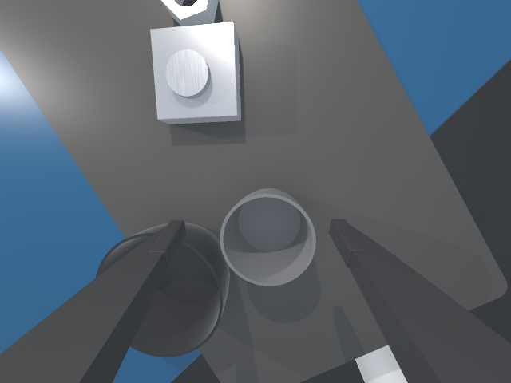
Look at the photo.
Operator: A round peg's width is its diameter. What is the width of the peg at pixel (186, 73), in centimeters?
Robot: 3.5
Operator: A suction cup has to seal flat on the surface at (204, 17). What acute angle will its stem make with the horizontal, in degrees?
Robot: 0
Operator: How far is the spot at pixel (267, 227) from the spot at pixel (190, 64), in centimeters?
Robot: 15.2
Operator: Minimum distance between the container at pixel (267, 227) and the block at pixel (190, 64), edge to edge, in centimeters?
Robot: 6.5
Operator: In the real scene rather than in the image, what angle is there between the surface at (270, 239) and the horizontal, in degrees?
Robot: 0
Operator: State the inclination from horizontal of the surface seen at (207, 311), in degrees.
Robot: 79
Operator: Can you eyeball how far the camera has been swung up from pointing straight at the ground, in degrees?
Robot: 9
